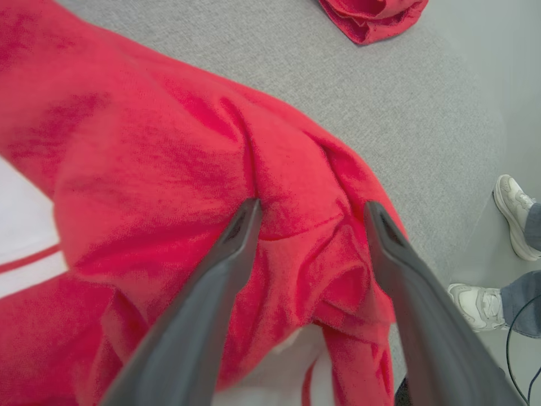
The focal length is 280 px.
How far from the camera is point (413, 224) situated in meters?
0.22

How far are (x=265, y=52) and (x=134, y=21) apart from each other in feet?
0.28

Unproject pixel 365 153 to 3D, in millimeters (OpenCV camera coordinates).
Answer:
(76, -40, 212)

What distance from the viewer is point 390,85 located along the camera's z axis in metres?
0.25

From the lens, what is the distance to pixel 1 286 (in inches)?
4.26

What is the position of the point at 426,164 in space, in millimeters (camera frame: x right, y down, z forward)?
(146, -36, 242)

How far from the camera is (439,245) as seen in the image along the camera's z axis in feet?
0.76

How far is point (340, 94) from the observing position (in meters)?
0.22

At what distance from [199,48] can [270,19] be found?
0.07m

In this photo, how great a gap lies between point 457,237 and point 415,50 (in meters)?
0.21

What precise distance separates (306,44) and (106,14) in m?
0.14

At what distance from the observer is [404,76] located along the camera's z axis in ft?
0.85

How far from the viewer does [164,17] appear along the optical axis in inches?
6.92

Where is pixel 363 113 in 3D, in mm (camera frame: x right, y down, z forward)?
(79, -75, 222)

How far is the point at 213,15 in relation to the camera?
0.625 feet

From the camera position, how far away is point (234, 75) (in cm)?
18.2
